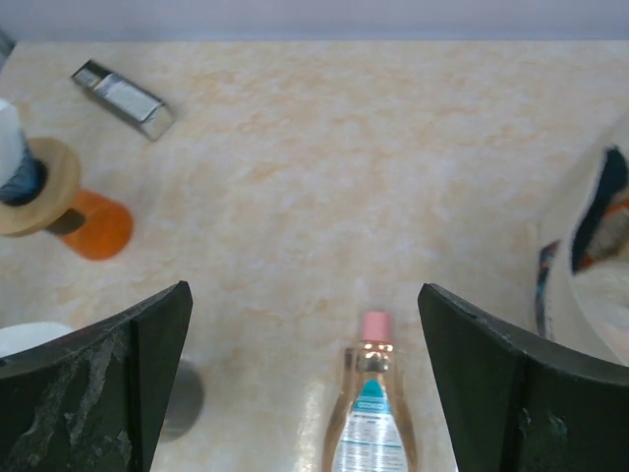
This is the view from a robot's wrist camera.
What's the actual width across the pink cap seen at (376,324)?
approx. 0.029 m
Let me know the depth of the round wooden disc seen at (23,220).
approx. 0.395 m
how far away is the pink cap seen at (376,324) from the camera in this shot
approx. 0.402 m
